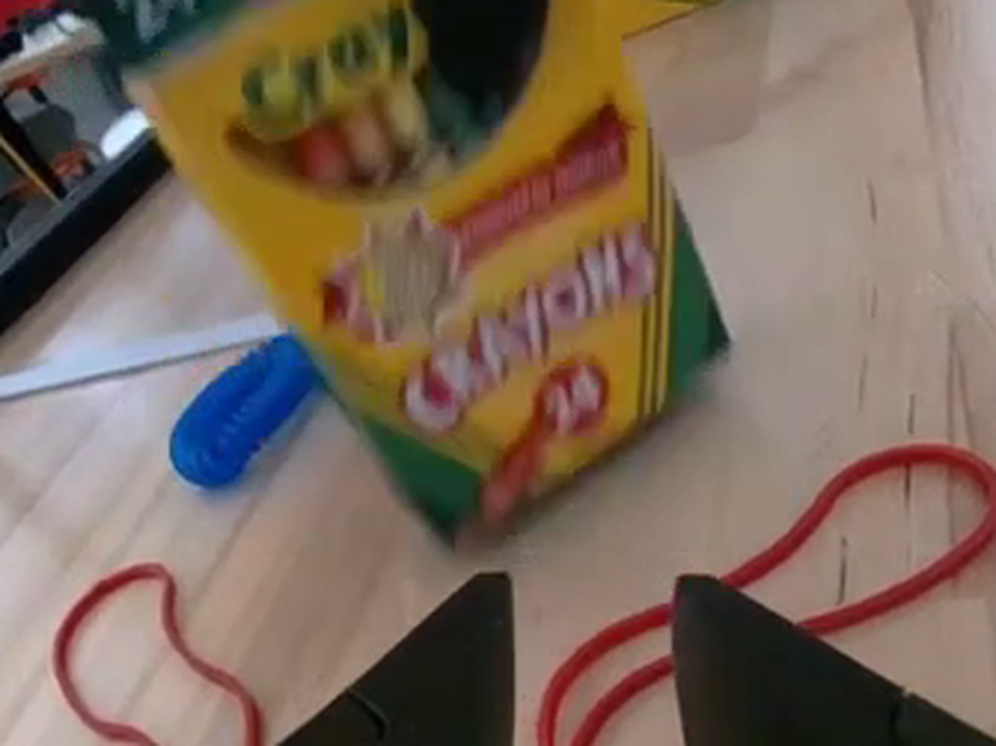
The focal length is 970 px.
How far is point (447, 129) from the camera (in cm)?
15.6
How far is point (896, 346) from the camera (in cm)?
18.9
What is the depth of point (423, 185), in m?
0.16
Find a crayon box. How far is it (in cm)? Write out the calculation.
Pixel: (474, 254)
Edge pixels: (253, 270), (609, 33)
Apparent span = √((609 - 253)² + (270 - 33)²) = 428 px
Real span ≈ 7.2 cm
Distance = focal length · real span / apparent span = 970 · 7.2 / 428 = 16.3 cm
